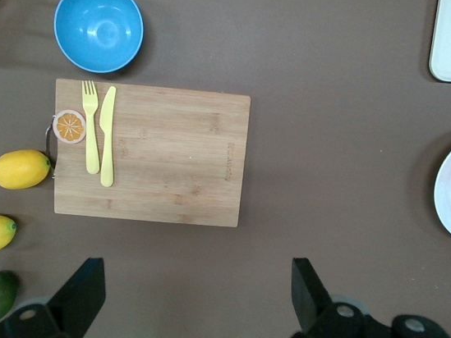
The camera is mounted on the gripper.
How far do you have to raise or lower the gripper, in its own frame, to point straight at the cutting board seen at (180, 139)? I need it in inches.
Up: 1.5 inches
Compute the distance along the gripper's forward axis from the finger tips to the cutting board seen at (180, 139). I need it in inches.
15.4 inches
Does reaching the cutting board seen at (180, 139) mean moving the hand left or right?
Left
